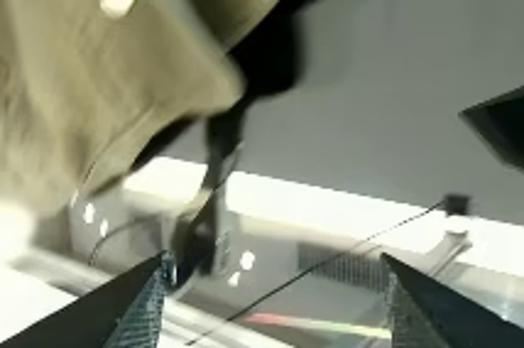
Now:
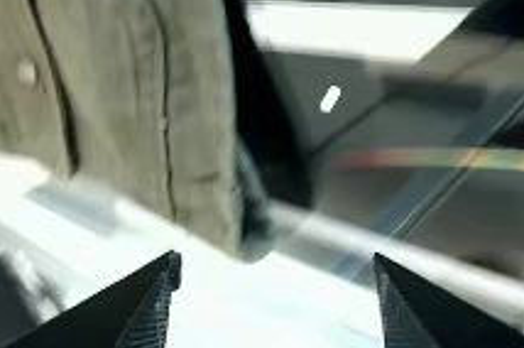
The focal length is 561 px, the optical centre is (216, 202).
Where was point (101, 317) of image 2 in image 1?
on the gripper
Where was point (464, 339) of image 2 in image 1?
on the gripper
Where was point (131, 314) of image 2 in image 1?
on the gripper
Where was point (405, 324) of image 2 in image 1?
on the gripper
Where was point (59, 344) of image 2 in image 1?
on the gripper
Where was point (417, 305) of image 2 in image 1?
on the gripper
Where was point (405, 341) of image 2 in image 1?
on the gripper
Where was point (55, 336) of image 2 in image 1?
on the gripper
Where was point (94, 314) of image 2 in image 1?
on the gripper
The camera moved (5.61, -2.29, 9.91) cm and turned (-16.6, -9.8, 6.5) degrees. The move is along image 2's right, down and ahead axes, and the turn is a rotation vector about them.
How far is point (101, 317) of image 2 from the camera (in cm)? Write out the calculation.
In image 1: it moves with the camera, so can't triangulate
Depth by eye ≈ 12.1 cm
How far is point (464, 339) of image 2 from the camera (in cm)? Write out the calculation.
In image 1: it moves with the camera, so can't triangulate
Depth by eye ≈ 11.1 cm
